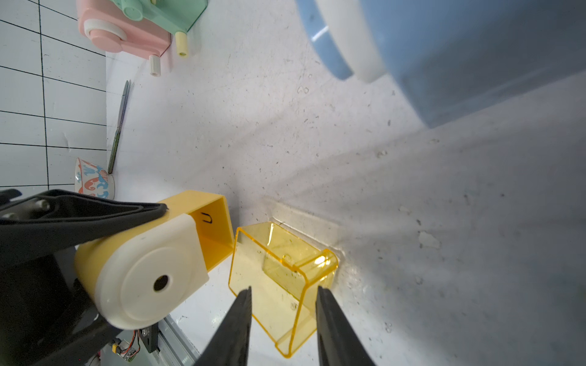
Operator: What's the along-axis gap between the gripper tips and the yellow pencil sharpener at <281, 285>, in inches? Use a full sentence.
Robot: The forward distance from the fingertips along the gripper's pointing direction to the yellow pencil sharpener at <281, 285> is 1.6in.
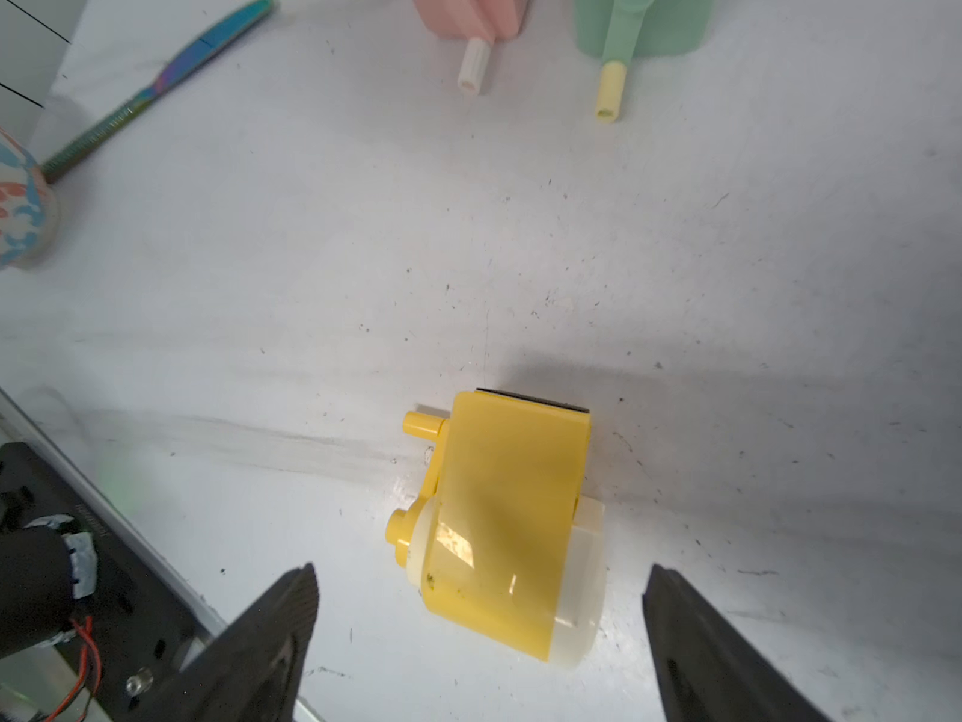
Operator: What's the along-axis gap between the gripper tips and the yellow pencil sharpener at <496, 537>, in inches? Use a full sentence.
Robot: The forward distance from the fingertips along the gripper's pointing direction to the yellow pencil sharpener at <496, 537> is 1.5in.
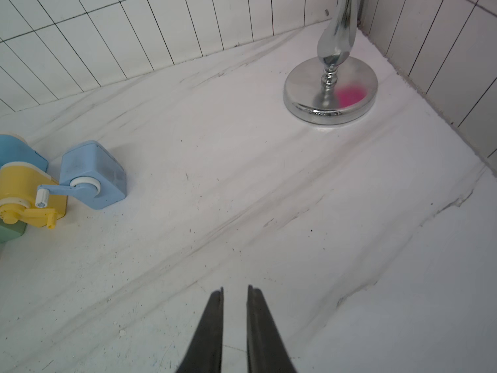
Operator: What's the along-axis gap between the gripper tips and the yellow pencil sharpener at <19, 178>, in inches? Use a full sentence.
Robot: The forward distance from the fingertips along the gripper's pointing direction to the yellow pencil sharpener at <19, 178> is 8.3in.
